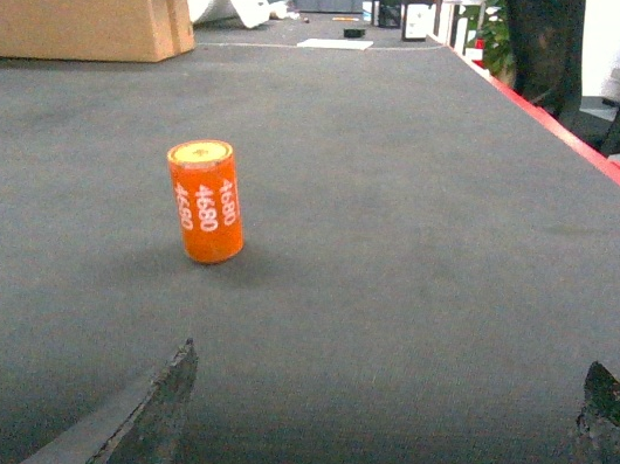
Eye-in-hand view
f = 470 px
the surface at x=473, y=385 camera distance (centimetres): 26
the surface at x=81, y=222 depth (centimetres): 42
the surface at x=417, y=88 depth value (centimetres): 94
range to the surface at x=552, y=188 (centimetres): 50
